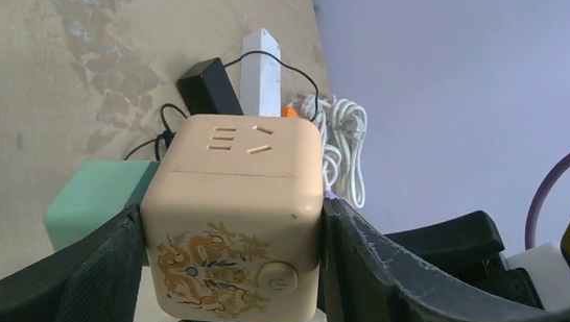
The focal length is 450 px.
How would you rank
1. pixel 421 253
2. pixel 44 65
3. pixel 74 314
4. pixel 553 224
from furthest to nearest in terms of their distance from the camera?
pixel 553 224, pixel 44 65, pixel 421 253, pixel 74 314

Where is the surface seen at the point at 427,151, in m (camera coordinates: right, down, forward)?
(0.257, -0.018, 0.828)

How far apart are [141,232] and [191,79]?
0.312 metres

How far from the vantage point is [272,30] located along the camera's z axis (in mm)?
672

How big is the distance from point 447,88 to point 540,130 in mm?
163

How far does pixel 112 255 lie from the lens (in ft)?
0.357

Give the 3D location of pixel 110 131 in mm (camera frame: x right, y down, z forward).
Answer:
(-140, -24, 352)

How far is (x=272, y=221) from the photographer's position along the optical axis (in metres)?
0.129

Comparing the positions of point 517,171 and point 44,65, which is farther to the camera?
point 517,171

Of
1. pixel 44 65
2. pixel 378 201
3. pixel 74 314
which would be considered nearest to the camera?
pixel 74 314

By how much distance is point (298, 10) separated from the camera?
789 millimetres

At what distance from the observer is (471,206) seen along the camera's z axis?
2.608 ft

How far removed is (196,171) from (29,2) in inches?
10.01

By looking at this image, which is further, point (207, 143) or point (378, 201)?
point (378, 201)

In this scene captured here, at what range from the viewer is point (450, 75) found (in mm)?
809

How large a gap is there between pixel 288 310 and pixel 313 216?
38 millimetres

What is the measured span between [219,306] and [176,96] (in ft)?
1.050

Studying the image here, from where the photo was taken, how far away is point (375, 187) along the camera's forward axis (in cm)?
87.2

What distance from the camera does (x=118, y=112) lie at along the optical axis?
36.3 cm

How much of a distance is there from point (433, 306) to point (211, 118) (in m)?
0.117

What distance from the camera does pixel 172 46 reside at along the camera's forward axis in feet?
1.455

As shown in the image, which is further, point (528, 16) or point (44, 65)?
point (528, 16)

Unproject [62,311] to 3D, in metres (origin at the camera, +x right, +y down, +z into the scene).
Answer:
(-0.041, 0.027, 0.081)
